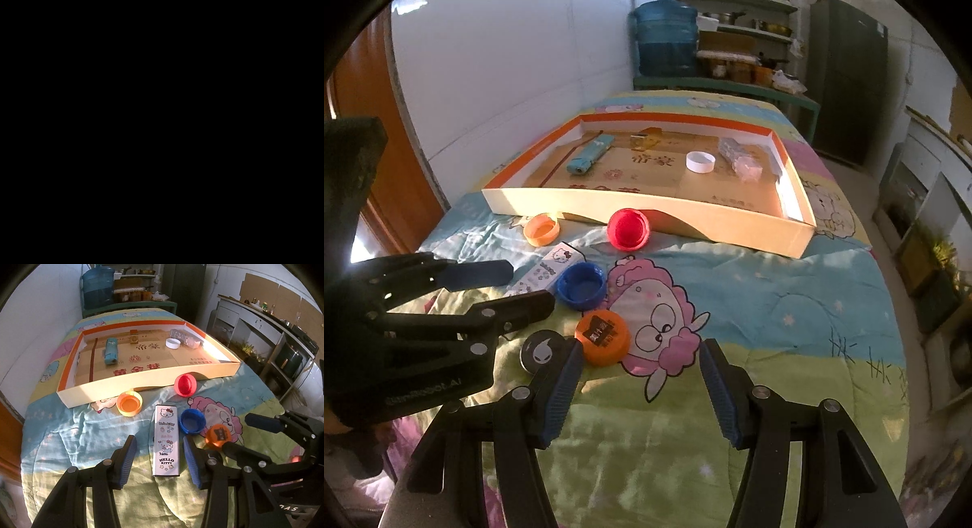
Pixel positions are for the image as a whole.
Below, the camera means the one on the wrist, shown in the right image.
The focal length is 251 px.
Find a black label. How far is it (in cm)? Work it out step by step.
Position in the image: (604, 337)
Endpoints: (589, 326), (611, 339)
Span in pixels = √((611 - 589)² + (339 - 326)²) = 26 px
Physical span ≈ 1.4 cm
Depth = focal length · physical span / span in pixels = 251 · 1.4 / 26 = 13.5 cm
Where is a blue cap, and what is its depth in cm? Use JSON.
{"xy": [581, 286], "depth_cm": 15.9}
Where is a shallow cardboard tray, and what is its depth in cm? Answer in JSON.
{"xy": [689, 220], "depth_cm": 17.1}
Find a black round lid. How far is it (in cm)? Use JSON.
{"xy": [541, 351], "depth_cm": 12.3}
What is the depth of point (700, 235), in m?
0.18
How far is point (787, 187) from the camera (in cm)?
20.5
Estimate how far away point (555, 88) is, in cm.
40.1
